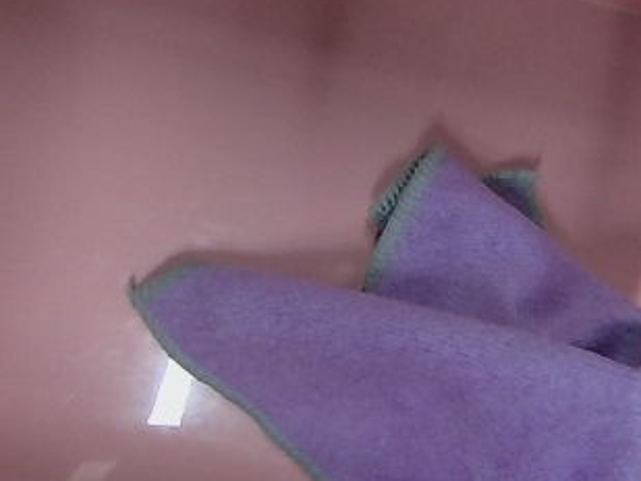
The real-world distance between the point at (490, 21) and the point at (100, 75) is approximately 130 millimeters.
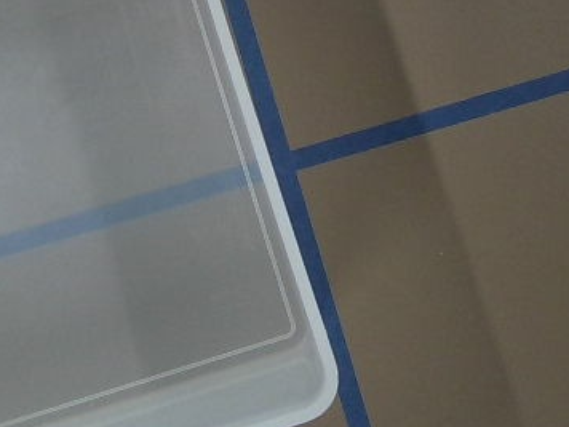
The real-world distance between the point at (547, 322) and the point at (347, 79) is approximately 146 millimeters.
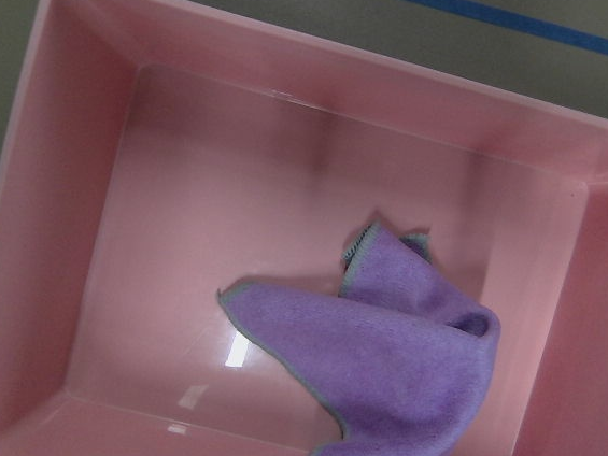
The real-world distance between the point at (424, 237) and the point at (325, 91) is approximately 111 millimeters.
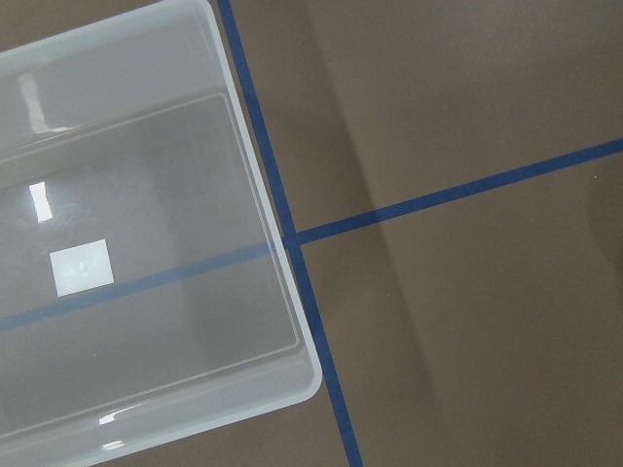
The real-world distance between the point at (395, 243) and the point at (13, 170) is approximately 309 millimeters.
